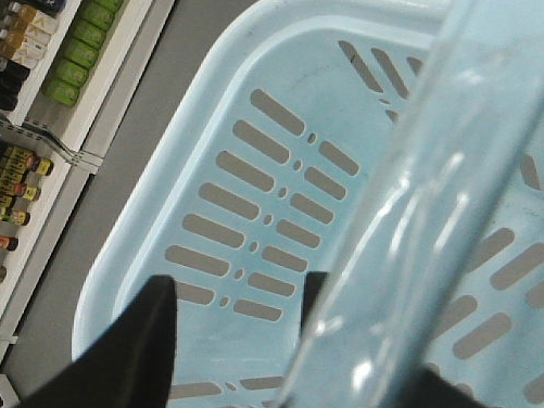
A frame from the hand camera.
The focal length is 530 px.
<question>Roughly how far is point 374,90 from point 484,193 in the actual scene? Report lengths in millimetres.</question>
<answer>177 millimetres</answer>
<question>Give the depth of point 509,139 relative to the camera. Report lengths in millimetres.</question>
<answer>81 millimetres</answer>
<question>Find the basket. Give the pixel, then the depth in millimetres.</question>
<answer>233,135, 252 millimetres</answer>
